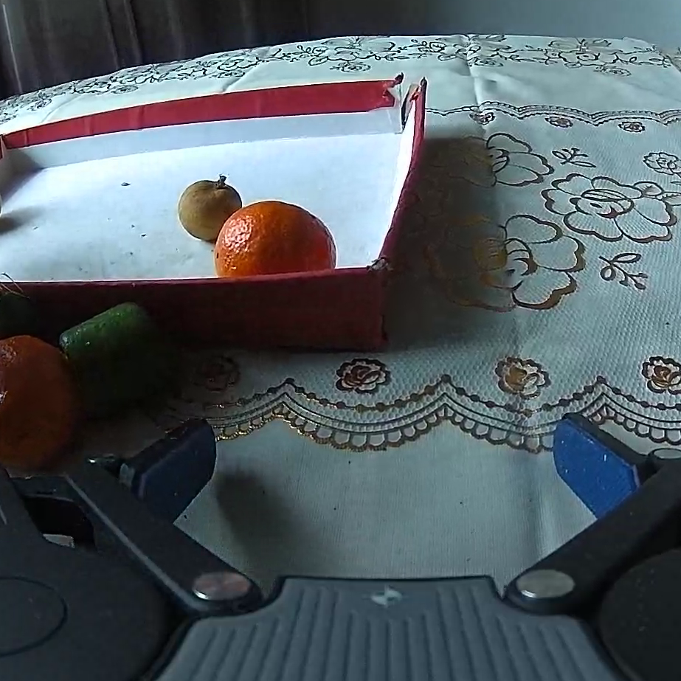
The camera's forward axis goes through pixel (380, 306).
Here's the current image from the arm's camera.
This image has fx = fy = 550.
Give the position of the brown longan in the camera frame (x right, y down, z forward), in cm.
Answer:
-7.8, -3.6, 23.7
